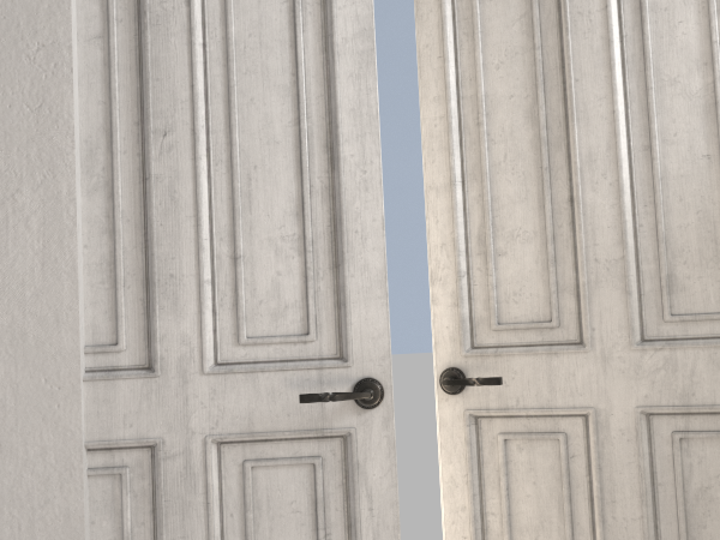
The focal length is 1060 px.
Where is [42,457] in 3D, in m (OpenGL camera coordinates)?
(-0.80, -0.47, -2.73)

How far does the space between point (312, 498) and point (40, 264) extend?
92 centimetres

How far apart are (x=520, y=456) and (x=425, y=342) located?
1629 inches

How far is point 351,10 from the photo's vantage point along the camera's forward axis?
9.13ft

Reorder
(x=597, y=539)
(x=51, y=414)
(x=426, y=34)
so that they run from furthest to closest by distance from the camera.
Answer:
(x=426, y=34)
(x=597, y=539)
(x=51, y=414)

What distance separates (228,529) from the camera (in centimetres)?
274

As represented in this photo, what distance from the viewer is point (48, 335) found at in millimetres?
2745

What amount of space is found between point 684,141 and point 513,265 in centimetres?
59

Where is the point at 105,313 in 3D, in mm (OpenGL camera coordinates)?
(-657, -112, -2782)

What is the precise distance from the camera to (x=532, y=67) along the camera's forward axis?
304 cm

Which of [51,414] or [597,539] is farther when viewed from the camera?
[597,539]

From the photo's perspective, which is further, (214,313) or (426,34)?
(426,34)

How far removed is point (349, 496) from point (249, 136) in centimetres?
97

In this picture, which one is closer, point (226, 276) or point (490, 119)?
point (226, 276)

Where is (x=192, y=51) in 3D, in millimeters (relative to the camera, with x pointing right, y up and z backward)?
(-437, 573, -2785)

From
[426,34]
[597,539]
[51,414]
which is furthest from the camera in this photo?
[426,34]

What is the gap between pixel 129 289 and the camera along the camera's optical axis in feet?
9.13

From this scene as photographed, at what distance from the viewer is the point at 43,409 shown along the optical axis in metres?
2.74

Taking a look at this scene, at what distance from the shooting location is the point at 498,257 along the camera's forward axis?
307 cm

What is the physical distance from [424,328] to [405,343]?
1.03 m

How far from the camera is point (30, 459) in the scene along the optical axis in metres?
2.73

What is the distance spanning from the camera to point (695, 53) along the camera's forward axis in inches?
112

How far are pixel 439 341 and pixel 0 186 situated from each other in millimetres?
1279
